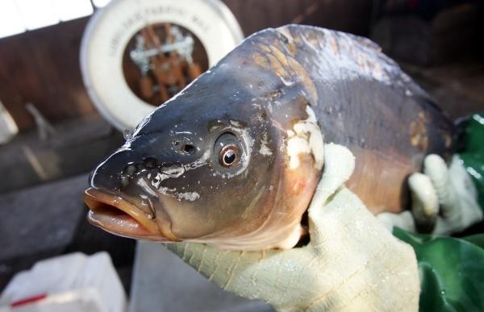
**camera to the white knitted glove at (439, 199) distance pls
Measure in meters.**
Roughly 0.56 meters from the viewpoint.

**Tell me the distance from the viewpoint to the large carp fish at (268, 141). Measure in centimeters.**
About 41 centimeters from the camera.

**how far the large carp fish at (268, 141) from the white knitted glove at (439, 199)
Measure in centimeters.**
Roughly 27 centimeters.

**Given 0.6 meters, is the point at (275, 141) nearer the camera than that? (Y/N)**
Y.

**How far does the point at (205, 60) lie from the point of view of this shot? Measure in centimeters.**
I'd say 71 centimeters.

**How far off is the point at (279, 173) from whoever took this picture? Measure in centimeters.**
I'd say 41 centimeters.

